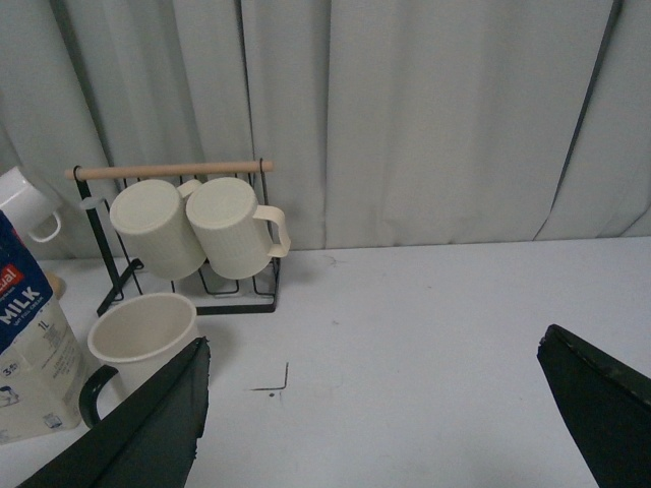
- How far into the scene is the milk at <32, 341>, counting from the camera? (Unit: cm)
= 33.4
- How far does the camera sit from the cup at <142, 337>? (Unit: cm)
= 42.4
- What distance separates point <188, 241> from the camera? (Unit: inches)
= 17.7
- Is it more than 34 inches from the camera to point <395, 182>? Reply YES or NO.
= NO.
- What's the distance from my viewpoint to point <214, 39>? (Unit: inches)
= 17.7
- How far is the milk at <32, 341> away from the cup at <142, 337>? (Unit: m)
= 0.105
